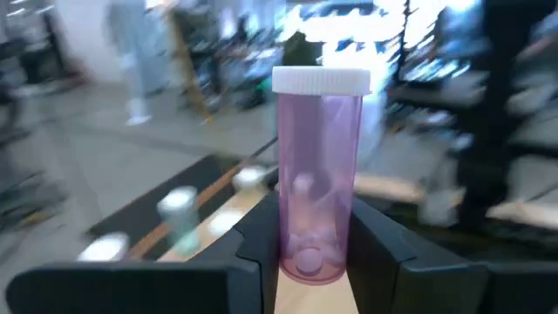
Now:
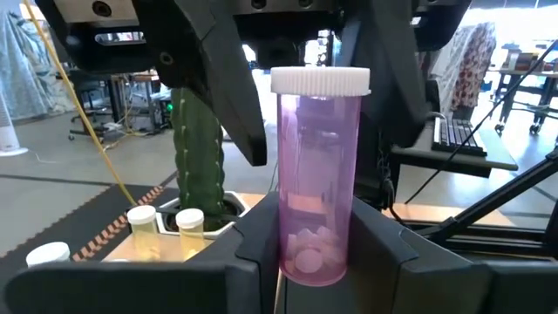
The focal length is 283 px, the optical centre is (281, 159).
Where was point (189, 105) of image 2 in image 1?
hidden
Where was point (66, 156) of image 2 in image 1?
[178, 125]
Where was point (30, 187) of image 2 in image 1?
[152, 148]
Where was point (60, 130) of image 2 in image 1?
[174, 102]
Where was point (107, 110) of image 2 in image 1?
[210, 85]
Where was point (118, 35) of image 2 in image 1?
out of view
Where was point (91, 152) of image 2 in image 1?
[196, 122]
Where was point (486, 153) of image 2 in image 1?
out of view
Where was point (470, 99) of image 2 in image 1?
out of view
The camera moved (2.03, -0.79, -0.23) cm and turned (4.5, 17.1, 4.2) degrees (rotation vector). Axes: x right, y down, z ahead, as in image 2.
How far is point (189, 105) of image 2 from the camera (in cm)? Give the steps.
Match in image 1: hidden, so can't triangulate
Depth ≈ 36.2 cm
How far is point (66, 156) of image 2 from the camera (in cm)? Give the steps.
Match in image 1: (178, 125)
Lens distortion: small
Corrected for the turn = (178, 125) rotated by (-4.5, -17.1, -4.2) degrees = (66, 156)
Parallax in x = 66 − 66 = 0 px, too small to triangulate
Depth ≈ 336.3 cm
